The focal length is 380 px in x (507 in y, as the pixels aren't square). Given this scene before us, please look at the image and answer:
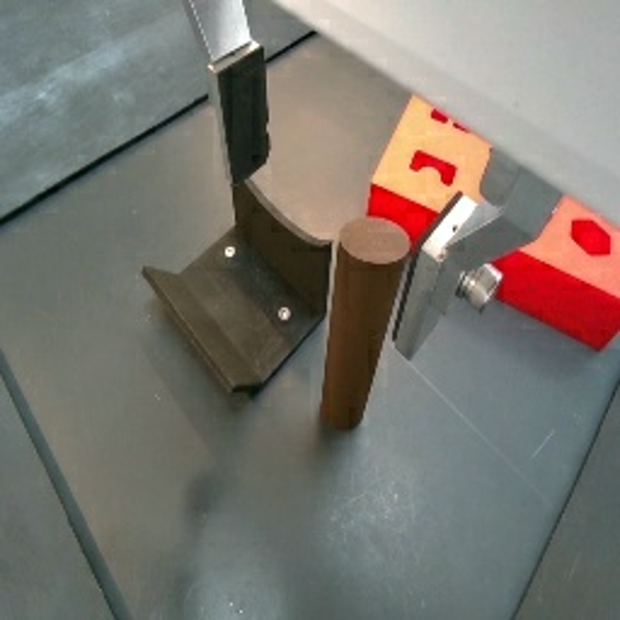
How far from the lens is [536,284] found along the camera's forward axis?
327 mm

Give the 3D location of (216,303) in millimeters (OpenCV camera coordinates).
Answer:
(-77, -4, 339)

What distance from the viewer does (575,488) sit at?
0.896ft

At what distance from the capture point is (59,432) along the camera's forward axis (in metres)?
0.29

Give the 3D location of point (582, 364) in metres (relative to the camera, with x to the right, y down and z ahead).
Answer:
(0.244, 0.036, 0.326)

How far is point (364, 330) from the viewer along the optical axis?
0.693ft

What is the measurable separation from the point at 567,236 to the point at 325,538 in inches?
10.98

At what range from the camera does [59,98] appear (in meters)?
0.49

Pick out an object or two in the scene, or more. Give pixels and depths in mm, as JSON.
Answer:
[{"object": "dark fixture", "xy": [245, 313], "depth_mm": 335}, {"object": "peg", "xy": [362, 325], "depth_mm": 208}]

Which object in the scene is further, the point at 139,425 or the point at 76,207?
the point at 76,207

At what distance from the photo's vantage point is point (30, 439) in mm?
277

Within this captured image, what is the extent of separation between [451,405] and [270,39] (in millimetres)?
444

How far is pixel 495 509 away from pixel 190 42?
1.862 ft

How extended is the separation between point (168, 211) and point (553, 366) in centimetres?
38.5

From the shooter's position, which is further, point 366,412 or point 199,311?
point 199,311

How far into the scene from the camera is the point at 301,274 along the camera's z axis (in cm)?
32.7

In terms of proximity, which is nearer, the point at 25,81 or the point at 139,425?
the point at 139,425

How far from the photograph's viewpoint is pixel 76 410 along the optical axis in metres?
0.30
